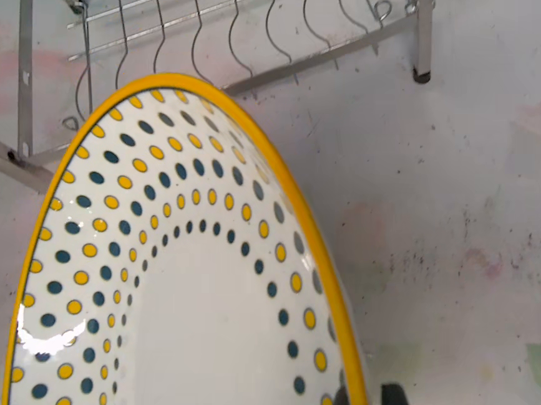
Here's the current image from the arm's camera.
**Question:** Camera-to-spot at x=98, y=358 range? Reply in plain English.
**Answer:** Approximately 8.3 inches.

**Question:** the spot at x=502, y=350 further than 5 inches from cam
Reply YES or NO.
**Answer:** YES

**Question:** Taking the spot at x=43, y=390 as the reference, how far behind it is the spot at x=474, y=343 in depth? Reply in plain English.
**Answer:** The gap is 3.0 inches.

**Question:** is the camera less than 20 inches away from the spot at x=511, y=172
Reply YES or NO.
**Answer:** YES

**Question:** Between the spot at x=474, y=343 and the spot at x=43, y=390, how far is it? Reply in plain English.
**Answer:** Close to 9.8 inches.

